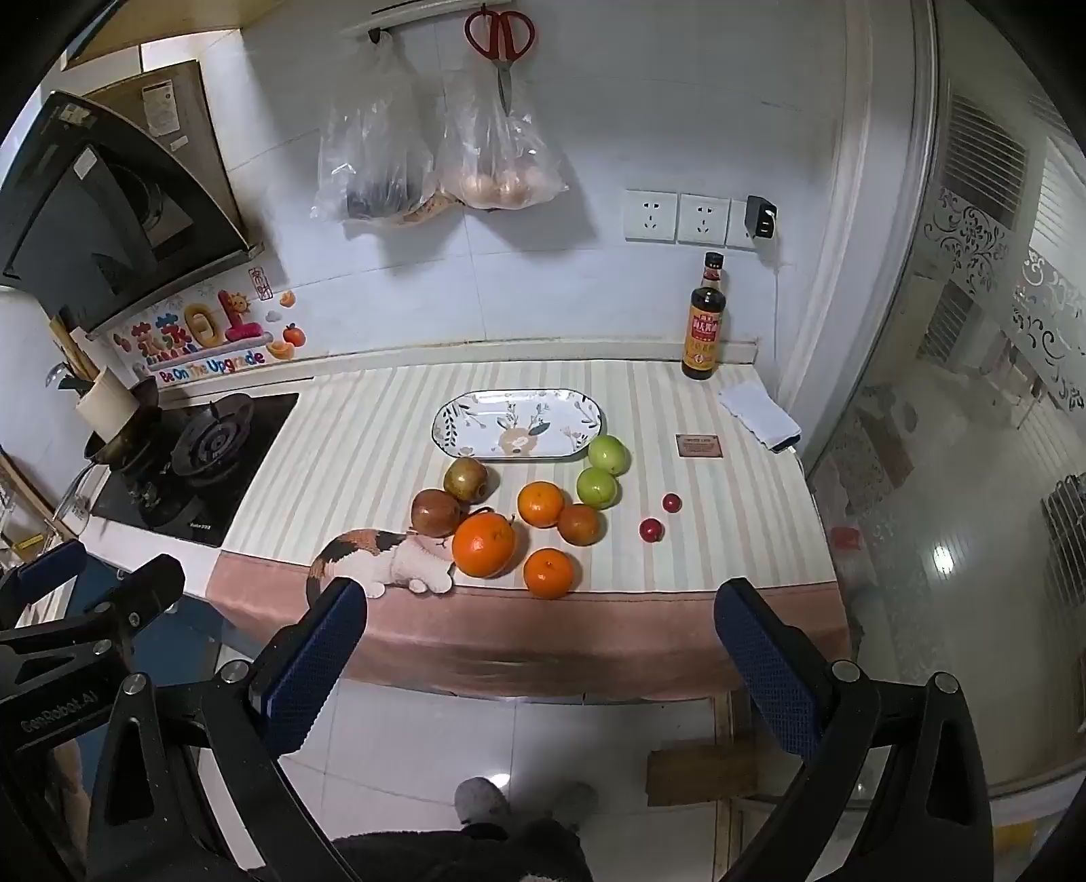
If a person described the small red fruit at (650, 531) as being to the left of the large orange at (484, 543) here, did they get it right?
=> no
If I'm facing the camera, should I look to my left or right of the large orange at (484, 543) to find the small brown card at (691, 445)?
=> left
